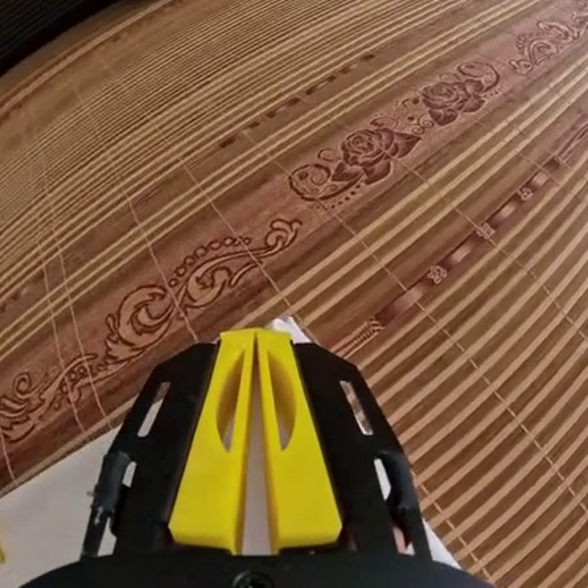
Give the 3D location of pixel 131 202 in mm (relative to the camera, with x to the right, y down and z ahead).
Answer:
(-149, -85, 319)

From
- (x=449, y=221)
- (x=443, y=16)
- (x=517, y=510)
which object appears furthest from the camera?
(x=443, y=16)

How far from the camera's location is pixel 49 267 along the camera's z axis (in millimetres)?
307

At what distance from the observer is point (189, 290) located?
265 mm

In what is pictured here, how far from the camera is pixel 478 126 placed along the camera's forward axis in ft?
0.912

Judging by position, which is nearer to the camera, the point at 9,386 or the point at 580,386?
the point at 580,386

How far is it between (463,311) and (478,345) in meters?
0.024

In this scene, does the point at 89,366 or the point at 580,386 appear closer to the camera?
the point at 580,386

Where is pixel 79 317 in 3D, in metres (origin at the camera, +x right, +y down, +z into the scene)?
(-0.175, 0.020, 0.274)

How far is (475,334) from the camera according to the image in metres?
0.212

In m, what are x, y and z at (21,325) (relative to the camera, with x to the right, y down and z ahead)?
(-0.248, 0.030, 0.284)

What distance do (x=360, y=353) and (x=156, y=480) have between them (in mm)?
170

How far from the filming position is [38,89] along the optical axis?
517 millimetres

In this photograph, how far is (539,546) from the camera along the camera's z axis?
6.02 inches

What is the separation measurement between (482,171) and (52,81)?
0.691 metres

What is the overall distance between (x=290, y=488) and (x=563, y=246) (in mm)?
252

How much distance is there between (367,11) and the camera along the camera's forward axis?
1.287 feet

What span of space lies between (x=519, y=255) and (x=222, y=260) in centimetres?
20.9

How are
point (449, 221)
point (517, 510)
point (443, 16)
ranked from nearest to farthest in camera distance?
point (517, 510), point (449, 221), point (443, 16)

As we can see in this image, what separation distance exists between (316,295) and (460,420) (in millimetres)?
117

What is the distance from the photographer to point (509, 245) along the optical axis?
0.231 m

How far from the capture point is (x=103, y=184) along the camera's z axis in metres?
0.340

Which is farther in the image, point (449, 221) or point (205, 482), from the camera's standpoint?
point (449, 221)
